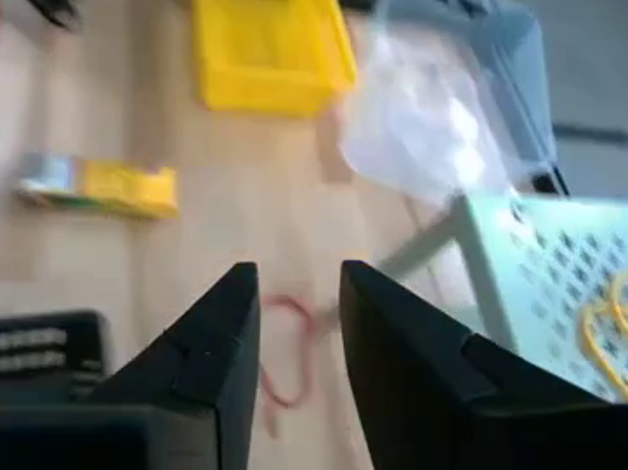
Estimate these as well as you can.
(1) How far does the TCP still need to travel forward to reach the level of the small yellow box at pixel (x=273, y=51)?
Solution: 397 millimetres.
